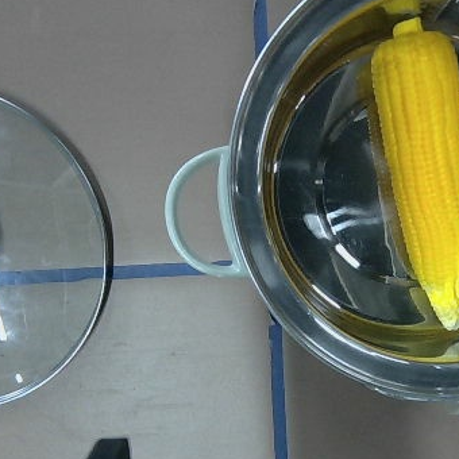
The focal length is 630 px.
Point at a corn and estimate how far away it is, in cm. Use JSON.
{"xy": [415, 66], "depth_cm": 36.0}
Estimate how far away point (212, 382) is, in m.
0.481
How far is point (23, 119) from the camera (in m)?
0.450
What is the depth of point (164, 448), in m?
0.488
